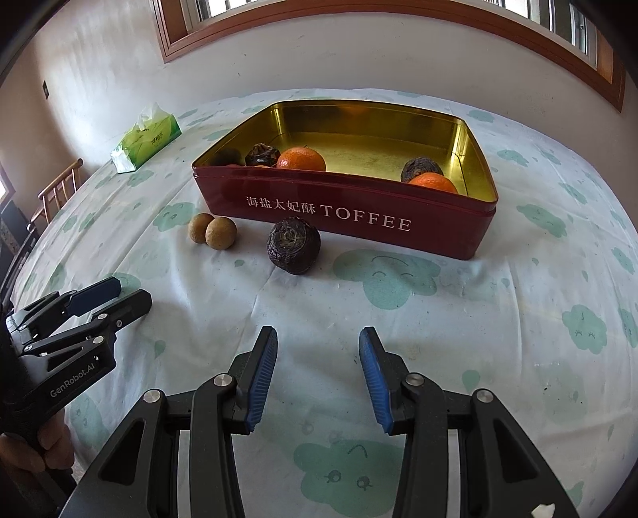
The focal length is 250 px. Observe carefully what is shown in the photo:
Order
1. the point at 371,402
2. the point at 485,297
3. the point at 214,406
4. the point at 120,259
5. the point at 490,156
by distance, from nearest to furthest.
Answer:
the point at 214,406, the point at 371,402, the point at 485,297, the point at 120,259, the point at 490,156

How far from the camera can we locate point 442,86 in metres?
0.43

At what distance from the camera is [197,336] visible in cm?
13.9

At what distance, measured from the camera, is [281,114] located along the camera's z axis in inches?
10.78

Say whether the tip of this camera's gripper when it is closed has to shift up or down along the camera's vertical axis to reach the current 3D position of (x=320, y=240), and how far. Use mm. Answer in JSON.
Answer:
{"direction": "up", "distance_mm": 56}

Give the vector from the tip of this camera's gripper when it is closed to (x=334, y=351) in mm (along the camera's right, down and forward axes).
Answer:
(8, 7, -1)

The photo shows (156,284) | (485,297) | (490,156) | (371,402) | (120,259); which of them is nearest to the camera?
(371,402)

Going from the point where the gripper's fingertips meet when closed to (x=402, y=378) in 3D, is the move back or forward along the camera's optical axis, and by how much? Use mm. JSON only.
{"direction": "back", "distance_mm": 52}

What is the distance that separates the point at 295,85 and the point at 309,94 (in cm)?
21.0

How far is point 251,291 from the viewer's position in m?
0.16

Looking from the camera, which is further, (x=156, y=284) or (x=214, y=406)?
(x=156, y=284)

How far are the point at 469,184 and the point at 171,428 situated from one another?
271 mm

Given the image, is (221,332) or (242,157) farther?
(242,157)

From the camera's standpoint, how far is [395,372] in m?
0.08

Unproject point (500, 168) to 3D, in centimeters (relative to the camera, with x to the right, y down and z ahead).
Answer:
(22.7, -12.7, 22.3)

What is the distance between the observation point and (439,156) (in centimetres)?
23.6

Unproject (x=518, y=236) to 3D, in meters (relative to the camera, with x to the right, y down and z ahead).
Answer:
(0.175, -0.030, 0.160)

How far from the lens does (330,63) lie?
1.592 ft

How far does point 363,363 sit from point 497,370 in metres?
0.08

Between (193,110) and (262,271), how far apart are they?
0.68 m

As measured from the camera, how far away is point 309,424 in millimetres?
106

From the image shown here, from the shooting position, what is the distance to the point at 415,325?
131mm

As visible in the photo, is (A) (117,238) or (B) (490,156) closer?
(A) (117,238)

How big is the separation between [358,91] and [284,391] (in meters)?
0.55

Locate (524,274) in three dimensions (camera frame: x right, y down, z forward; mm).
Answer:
(158, 3, 138)

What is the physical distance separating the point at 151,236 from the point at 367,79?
63.0cm

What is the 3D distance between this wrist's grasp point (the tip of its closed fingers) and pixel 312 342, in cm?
0.6
